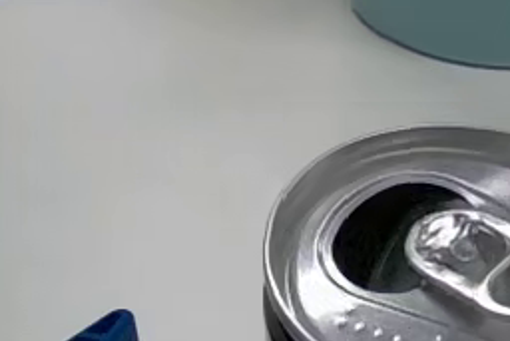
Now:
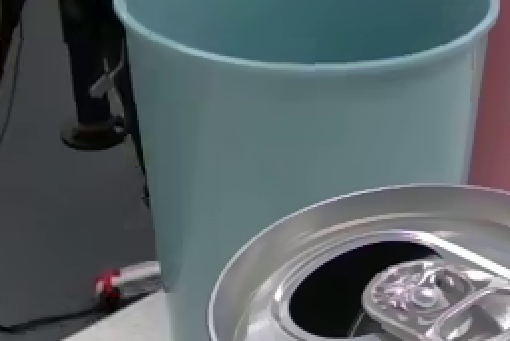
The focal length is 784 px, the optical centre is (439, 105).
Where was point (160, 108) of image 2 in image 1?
out of view
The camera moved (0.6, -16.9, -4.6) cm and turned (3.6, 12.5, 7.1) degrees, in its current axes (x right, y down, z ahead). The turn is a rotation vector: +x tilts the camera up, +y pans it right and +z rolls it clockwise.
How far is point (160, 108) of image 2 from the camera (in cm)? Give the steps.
Match in image 1: out of view, so can't triangulate
Depth ≈ 29.8 cm
